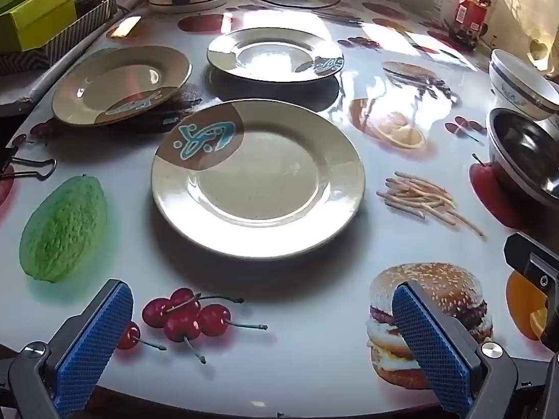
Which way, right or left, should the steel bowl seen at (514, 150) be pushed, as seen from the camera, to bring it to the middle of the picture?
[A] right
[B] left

[B] left

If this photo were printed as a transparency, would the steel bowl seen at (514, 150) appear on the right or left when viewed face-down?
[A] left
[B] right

[A] left

